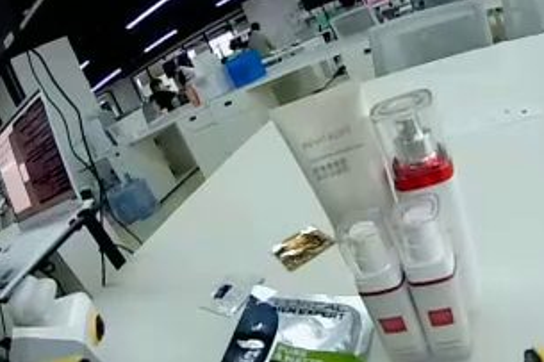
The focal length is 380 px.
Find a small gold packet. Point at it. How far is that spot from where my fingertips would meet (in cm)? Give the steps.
Where the fingertips would meet: pixel (337, 344), depth ≈ 12.8 cm
Small gold packet: pixel (307, 245), depth ≈ 44.3 cm
Ahead = object depth − fingertip depth = 44.3 − 12.8 = 31.5 cm
Right of the fingertips ≈ -0.9 cm
Down from the fingertips ≈ 0.8 cm
Distance = √(ahead² + right² + down²) = √(31.5² + (-0.9)² + 0.8²) = 31.5 cm
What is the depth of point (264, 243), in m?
0.49
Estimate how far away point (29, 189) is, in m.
0.65
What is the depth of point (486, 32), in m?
1.02
